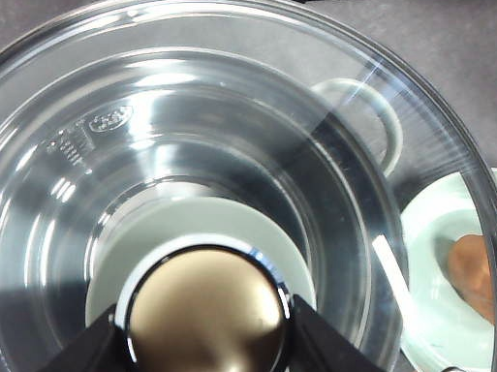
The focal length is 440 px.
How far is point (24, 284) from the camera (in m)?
0.25
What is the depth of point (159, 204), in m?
0.14
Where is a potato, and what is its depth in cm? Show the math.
Position in the image: (477, 268)
Edges: (462, 236), (475, 310)
Apparent size = sqrt((475 - 462)**2 + (310 - 236)**2) = 75 px
Real size ~ 6.5 cm
Distance = focal length * real size / apparent size = 440 * 6.5 / 75 = 38.1 cm
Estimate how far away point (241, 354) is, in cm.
10.8
